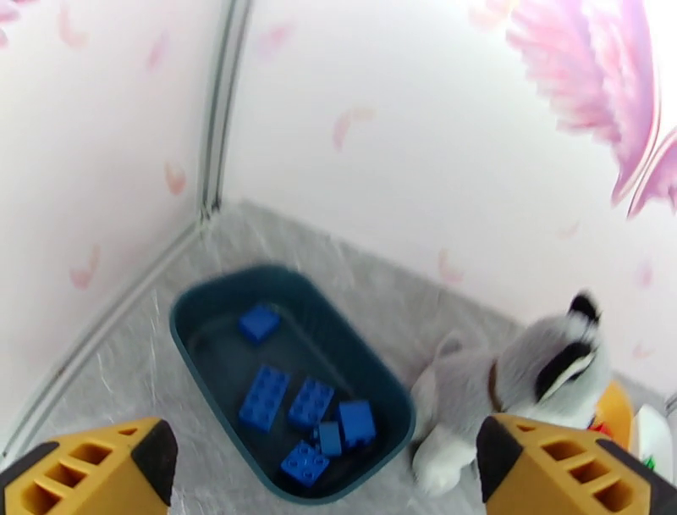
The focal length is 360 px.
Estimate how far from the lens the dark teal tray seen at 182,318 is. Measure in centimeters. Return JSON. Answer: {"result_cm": 33.3}
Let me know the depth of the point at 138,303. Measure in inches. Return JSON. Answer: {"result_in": 15.0}
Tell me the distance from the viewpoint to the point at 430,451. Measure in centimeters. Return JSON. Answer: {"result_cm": 30.2}
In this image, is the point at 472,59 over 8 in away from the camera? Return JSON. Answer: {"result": true}
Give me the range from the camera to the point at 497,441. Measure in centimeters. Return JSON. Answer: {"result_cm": 7.9}
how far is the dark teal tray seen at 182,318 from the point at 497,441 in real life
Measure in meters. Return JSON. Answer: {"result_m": 0.319}
